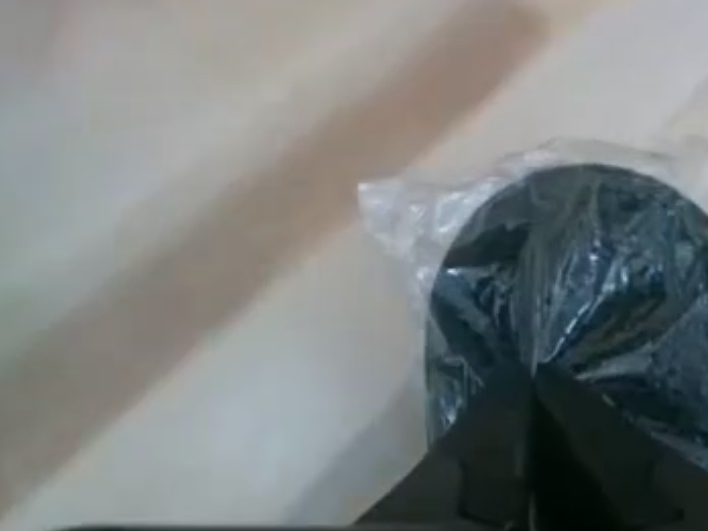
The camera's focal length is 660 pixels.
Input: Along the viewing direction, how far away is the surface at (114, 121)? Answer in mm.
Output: 199 millimeters.
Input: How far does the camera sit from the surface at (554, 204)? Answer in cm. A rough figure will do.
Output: 13 centimeters.
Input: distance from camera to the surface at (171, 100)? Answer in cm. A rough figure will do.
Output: 20 centimeters.
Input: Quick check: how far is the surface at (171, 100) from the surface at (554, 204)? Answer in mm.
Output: 123 millimeters.
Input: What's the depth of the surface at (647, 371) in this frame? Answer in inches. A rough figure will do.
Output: 4 inches.
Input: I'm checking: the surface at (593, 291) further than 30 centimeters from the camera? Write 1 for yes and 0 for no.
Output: 0
